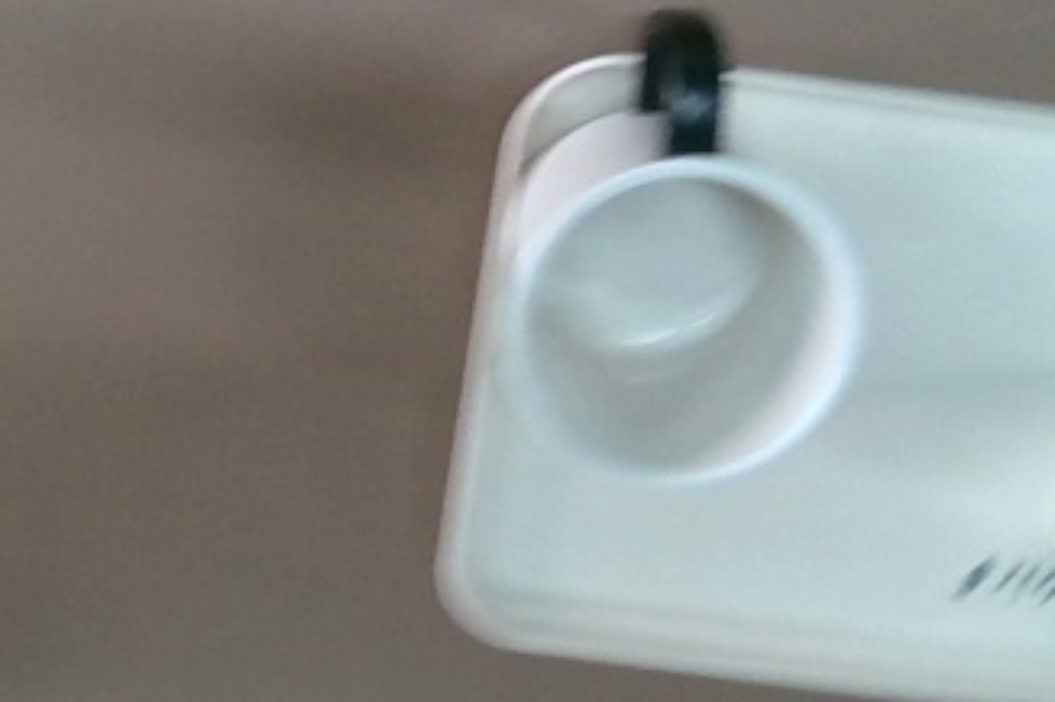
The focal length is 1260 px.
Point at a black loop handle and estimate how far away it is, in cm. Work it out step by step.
Pixel: (681, 43)
Endpoints: (680, 154), (689, 12)
Apparent span = √((689 - 680)² + (154 - 12)²) = 142 px
True span ≈ 4.0 cm
Distance = focal length × true span / apparent span = 1260 × 4.0 / 142 = 35.5 cm
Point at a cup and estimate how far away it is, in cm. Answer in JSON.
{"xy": [687, 289], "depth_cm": 42.1}
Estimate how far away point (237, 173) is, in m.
0.415
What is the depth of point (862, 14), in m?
0.390
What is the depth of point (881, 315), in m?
0.421
